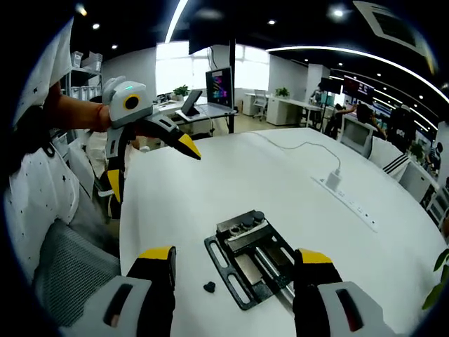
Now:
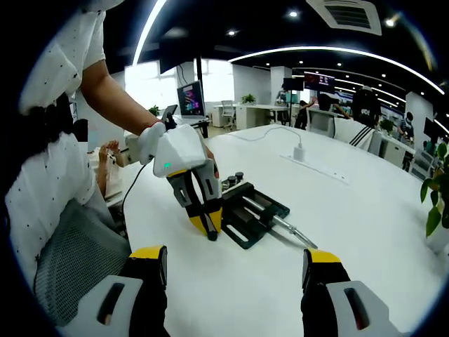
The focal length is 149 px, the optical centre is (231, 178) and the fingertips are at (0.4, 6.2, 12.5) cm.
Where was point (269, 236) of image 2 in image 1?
[274, 300]
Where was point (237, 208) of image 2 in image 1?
[245, 261]
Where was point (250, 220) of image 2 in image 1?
[256, 283]
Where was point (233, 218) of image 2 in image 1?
[238, 271]
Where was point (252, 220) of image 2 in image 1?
[257, 283]
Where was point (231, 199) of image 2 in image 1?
[240, 250]
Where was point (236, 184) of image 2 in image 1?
[252, 228]
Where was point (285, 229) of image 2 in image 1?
[291, 296]
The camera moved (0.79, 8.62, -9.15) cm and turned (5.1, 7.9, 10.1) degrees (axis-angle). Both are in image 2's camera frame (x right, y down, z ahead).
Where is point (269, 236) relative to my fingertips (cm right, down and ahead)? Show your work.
In image 1: (274, 300)
Lens distortion: too large to triangulate
Depth by eye ≈ 25.6 cm
Right of the camera ≈ 7.1 cm
Down from the camera ≈ 10.8 cm
From the fingertips = (right, down, depth) - fingertips = (7.1, 10.8, 25.6) - (0.4, 6.2, 12.5) = (6.7, 4.6, 13.1) cm
Is that point where the fingertips would close? no
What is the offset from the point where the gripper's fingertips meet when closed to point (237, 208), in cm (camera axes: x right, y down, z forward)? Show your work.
In image 1: (245, 261)
Lens distortion: too large to triangulate
Depth by eye ≈ 29.2 cm
Right of the camera = (x - centre x) * depth / focal length = (237 - 231) * 29.2 / 149 = 1.2 cm
Down from the camera = (y - centre y) * depth / focal length = (208 - 178) * 29.2 / 149 = 5.9 cm
From the fingertips = (right, down, depth) - fingertips = (1.2, 5.9, 29.2) - (0.4, 6.2, 12.5) = (0.8, -0.3, 16.7) cm
Is that point where the fingertips would close? no
